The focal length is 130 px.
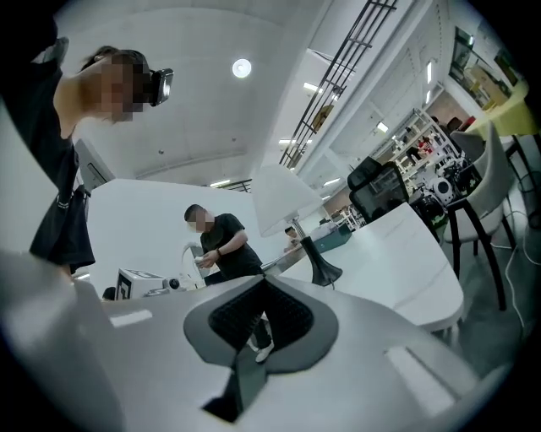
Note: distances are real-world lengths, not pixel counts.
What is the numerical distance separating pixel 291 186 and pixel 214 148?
5542 millimetres

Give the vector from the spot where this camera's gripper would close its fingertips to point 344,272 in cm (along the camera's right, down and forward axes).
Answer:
(20.8, 10.4, 18.3)

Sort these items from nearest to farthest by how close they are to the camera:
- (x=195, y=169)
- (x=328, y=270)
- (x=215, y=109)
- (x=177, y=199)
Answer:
(x=328, y=270) < (x=177, y=199) < (x=215, y=109) < (x=195, y=169)

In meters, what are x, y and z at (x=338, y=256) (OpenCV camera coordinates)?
(0.268, 0.169, 0.436)

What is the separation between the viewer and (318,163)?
3409mm

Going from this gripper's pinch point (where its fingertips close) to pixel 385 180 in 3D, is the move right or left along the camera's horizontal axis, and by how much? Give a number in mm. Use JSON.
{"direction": "right", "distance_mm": 939}

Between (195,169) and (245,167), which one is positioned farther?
(245,167)

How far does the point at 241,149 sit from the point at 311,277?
5824 millimetres

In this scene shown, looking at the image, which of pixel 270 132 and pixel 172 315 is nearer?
pixel 172 315

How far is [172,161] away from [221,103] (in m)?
2.931

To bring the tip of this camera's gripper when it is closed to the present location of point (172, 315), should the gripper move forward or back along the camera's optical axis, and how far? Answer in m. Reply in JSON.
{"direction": "back", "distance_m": 0.062}

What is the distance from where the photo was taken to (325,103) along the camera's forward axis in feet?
8.671

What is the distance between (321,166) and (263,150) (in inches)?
118.79

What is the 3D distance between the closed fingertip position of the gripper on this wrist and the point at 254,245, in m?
2.243

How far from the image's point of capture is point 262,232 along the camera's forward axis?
1.081ft

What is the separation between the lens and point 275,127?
4.518 meters

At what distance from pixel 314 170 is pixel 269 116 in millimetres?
2766

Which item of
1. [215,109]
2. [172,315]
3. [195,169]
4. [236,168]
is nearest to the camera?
[172,315]

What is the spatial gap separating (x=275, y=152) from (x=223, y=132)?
2.503 metres

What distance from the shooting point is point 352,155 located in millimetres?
3773

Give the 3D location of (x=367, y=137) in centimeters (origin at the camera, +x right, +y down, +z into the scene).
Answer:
(312.6, -237.3, 307.9)

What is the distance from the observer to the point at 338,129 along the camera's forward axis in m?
2.377

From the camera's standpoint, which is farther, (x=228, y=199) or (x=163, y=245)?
(x=228, y=199)

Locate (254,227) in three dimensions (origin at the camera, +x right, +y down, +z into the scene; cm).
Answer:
(-28.0, 28.4, 244.4)

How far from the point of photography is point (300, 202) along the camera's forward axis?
292 mm

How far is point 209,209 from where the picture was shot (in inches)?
88.60

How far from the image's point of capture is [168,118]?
2.841 meters
